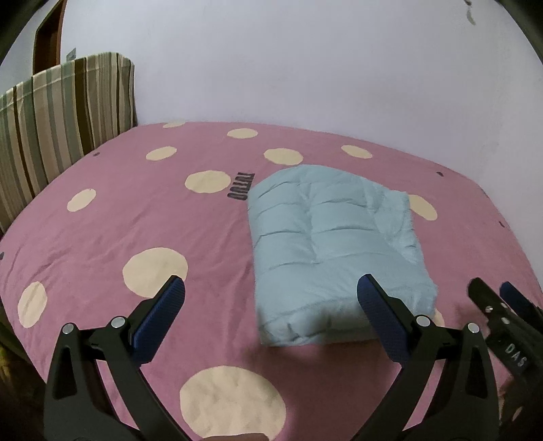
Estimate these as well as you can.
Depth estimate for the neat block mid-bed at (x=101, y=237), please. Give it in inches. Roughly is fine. 12 inches.
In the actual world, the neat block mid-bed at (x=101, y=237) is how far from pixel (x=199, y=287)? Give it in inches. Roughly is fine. 10 inches.
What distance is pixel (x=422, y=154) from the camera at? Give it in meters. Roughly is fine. 0.69 meters.
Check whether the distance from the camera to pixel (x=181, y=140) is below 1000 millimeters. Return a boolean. True
